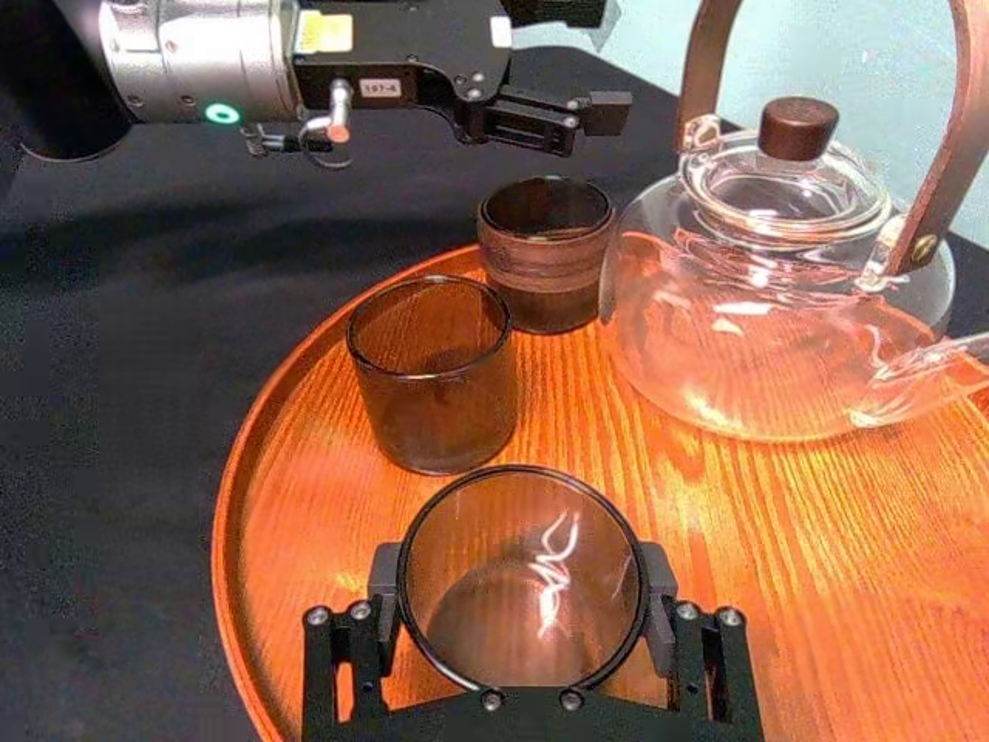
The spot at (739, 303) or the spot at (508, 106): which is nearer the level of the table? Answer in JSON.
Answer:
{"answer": "spot at (739, 303)"}
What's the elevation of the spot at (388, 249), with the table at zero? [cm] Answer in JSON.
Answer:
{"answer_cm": 0.0}
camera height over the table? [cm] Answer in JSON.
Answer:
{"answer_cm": 20.9}
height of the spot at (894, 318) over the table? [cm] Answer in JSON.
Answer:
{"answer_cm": 6.9}
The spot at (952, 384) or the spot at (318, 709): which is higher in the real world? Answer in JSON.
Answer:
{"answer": "spot at (318, 709)"}
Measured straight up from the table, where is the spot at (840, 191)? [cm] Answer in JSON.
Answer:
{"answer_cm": 9.8}
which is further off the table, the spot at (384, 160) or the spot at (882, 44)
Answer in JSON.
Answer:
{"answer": "spot at (882, 44)"}
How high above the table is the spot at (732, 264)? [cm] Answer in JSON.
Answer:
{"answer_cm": 7.8}
